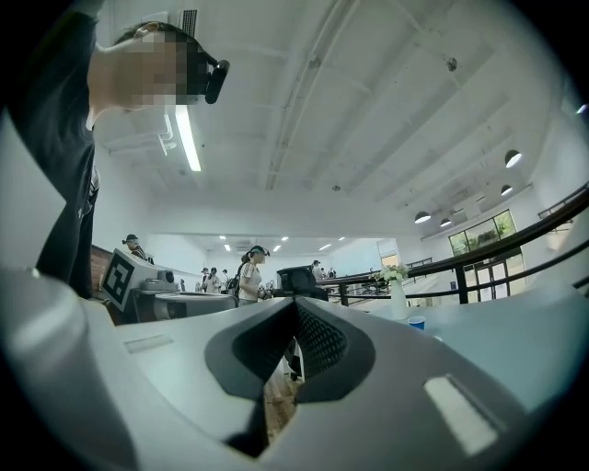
Which is closest to the camera between the spot at 318,115 and the spot at 232,210?
A: the spot at 318,115
B: the spot at 232,210
Answer: A
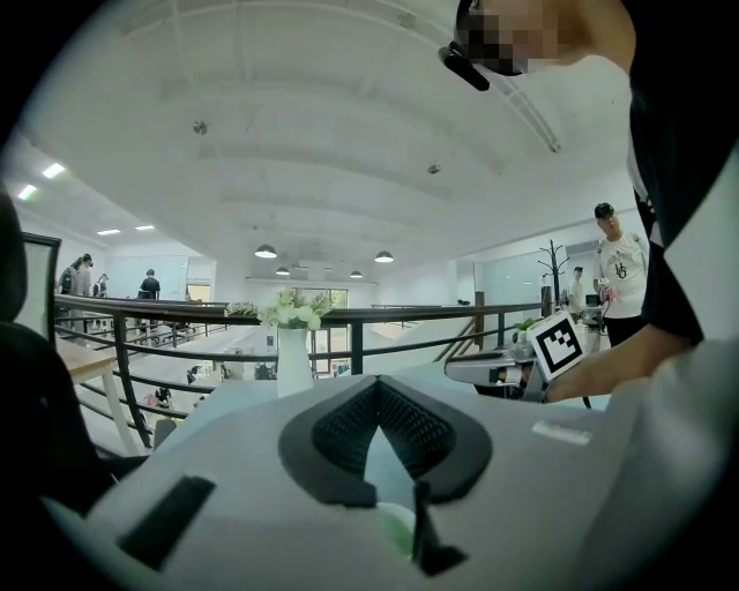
Which is closest to the camera between the spot at 310,233 and the spot at 504,202?
A: the spot at 504,202
B: the spot at 310,233
Answer: A
